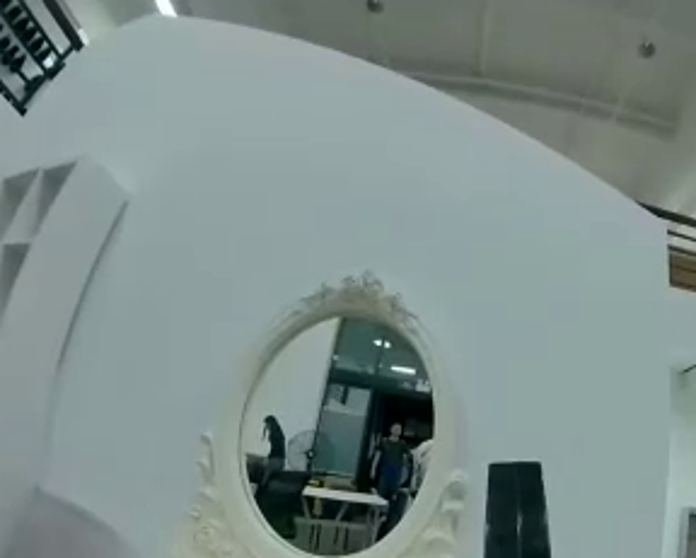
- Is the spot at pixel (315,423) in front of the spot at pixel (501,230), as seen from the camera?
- yep
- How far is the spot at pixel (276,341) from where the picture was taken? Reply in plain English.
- About 0.924 metres.
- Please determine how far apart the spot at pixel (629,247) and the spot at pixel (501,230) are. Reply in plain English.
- About 0.393 metres, straight-line.
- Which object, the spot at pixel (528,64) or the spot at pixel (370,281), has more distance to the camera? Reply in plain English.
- The farther one is the spot at pixel (528,64).
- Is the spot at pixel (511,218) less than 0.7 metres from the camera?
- nope
